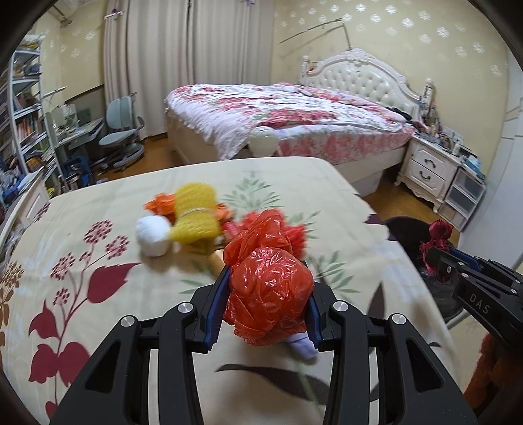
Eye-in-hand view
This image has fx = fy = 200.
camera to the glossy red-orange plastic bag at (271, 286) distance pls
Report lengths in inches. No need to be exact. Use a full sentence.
The depth of the glossy red-orange plastic bag at (271, 286) is 3 in.
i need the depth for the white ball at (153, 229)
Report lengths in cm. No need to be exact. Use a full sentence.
The z-distance from the camera to the white ball at (153, 229) is 20 cm.
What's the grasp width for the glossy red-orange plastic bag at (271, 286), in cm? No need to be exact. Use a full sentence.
The real width of the glossy red-orange plastic bag at (271, 286) is roughly 4 cm.
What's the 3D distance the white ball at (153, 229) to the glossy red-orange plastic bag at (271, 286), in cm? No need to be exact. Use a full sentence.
The glossy red-orange plastic bag at (271, 286) lies at a distance from the white ball at (153, 229) of about 17 cm.
